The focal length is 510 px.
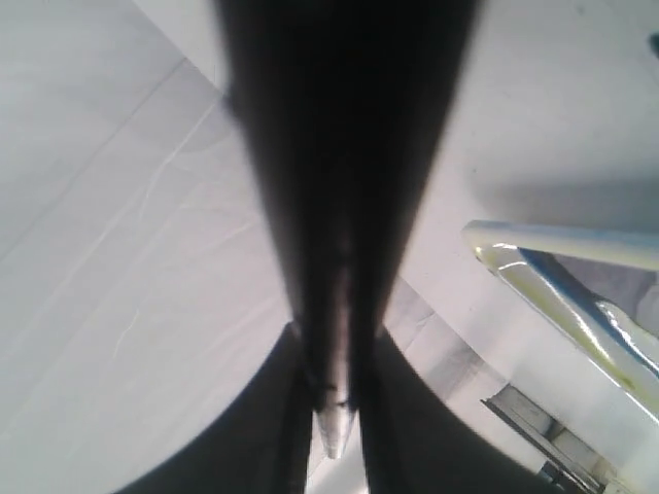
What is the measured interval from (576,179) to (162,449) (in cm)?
67.8

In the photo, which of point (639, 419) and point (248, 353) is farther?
point (248, 353)

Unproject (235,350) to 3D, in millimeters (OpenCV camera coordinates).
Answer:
(-122, 166, 665)

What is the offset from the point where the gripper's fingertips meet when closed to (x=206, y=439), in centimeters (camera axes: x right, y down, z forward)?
(-1.9, -0.1, -4.7)

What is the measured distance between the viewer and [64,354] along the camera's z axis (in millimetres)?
522

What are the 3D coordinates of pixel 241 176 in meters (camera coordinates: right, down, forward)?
(-0.096, -0.053, 0.562)

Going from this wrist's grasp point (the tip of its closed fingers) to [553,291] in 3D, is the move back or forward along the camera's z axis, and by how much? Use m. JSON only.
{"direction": "forward", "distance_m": 0.063}

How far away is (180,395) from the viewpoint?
640 mm

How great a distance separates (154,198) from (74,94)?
0.123m

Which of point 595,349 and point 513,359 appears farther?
point 513,359

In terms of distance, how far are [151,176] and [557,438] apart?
81.7cm

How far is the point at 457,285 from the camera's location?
38.6 centimetres

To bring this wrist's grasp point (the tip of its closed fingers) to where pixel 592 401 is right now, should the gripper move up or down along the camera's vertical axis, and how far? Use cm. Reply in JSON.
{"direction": "down", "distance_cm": 11.0}

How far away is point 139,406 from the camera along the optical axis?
0.607 metres

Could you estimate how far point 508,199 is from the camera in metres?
0.155

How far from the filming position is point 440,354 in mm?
997

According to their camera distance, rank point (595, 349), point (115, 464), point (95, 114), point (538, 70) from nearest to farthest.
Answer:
point (538, 70)
point (595, 349)
point (95, 114)
point (115, 464)

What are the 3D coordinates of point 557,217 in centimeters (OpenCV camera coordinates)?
(6.3, -0.2, 14.0)

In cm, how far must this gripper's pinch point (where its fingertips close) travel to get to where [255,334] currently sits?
57.6

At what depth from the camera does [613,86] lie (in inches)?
3.21

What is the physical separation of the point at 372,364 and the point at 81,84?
425 millimetres

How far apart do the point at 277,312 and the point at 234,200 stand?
18.8cm

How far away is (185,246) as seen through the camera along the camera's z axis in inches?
21.91

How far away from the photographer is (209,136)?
0.519 meters

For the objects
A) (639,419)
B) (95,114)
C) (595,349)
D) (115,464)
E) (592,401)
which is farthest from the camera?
(115,464)

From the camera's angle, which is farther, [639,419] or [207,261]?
[207,261]

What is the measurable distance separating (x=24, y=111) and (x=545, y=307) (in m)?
0.415
